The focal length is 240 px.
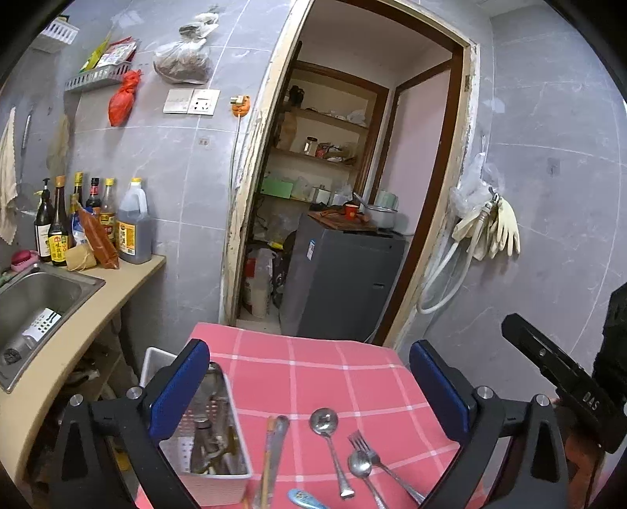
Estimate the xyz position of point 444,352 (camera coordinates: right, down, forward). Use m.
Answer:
(0.538, 0.320, 0.817)

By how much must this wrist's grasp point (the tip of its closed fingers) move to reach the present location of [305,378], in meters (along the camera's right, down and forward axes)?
(-0.006, 0.146, 0.258)

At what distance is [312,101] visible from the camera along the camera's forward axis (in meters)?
1.663

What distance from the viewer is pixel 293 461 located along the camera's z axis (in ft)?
0.822

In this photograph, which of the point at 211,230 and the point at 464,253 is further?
the point at 464,253

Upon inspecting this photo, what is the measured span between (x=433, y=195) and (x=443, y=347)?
606mm

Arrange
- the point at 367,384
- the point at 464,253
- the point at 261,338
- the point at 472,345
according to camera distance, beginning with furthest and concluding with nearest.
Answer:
the point at 464,253, the point at 472,345, the point at 261,338, the point at 367,384

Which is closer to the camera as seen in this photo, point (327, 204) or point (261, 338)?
point (261, 338)

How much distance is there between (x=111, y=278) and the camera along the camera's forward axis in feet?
1.580

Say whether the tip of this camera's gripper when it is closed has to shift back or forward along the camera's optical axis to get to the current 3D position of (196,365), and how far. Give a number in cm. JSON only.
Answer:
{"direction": "back", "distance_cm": 3.7}

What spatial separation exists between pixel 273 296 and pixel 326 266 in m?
0.797

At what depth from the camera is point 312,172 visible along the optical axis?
193.4 centimetres

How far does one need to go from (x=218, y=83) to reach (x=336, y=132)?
156.3cm

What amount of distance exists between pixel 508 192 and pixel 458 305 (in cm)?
47.3

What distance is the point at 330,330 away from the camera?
1.352m

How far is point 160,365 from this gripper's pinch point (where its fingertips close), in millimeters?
151

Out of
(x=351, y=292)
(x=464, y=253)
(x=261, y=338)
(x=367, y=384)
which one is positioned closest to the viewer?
(x=367, y=384)

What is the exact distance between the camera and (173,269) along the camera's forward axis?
71.0 centimetres

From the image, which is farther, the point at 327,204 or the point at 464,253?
the point at 327,204

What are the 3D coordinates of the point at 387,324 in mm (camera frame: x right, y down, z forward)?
(355, 235, 1044)

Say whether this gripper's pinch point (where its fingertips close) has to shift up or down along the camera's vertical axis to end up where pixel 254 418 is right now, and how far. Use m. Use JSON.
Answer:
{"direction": "down", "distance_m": 0.181}

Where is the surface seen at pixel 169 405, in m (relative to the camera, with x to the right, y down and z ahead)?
(-0.051, 0.048, 0.067)

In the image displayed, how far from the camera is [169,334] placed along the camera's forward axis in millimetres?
802

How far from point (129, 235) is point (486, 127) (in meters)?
1.321

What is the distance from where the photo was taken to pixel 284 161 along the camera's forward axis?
6.108ft

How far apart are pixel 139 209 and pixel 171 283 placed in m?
0.280

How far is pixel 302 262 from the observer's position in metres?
1.379
